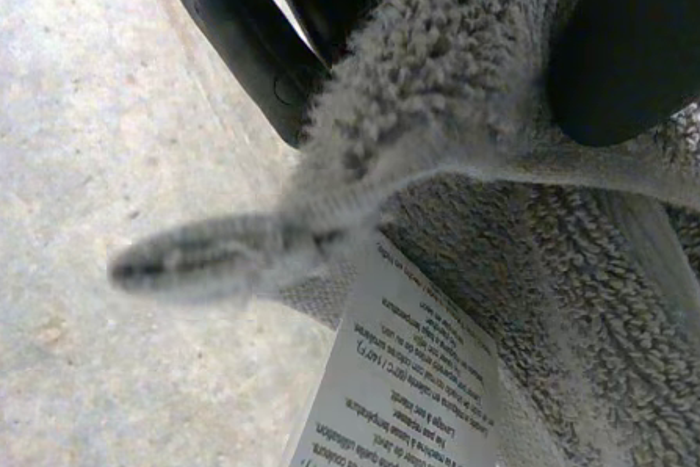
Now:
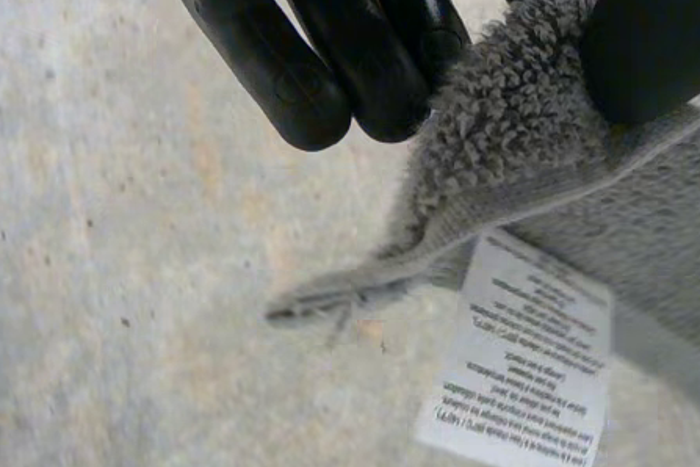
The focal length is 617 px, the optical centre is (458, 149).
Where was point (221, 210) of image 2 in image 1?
out of view
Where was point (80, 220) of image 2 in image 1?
out of view
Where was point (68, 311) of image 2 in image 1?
out of view
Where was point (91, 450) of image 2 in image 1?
out of view
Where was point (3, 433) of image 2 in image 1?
out of view
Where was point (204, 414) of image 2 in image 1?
out of view
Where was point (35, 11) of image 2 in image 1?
out of view
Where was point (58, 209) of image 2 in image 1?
out of view
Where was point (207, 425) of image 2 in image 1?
out of view
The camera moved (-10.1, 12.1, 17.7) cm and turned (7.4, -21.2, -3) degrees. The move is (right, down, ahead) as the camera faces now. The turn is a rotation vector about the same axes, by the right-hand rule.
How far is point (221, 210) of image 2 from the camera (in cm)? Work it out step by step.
Match in image 1: out of view, so can't triangulate
Estimated depth ≈ 54.6 cm
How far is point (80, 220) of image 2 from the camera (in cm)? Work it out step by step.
Match in image 1: out of view, so can't triangulate
Estimated depth ≈ 53.6 cm
